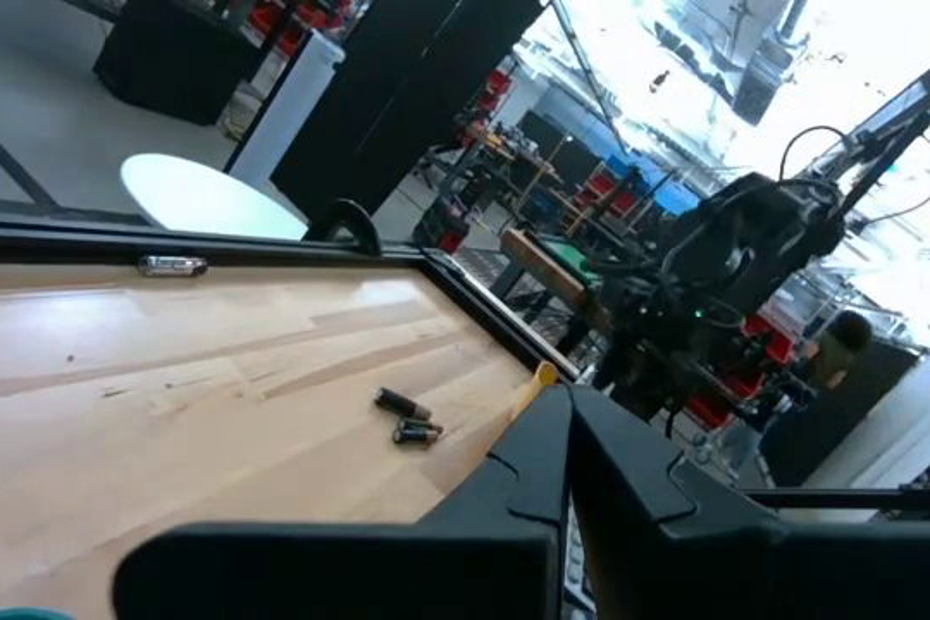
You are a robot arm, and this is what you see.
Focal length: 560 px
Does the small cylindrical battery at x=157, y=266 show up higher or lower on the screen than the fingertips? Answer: Higher.
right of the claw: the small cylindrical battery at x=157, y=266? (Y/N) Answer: N.
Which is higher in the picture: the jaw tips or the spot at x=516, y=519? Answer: The jaw tips.
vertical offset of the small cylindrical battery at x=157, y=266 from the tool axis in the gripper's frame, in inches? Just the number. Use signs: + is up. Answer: -1.8
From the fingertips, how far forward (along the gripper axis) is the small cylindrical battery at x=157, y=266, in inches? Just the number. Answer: 11.2
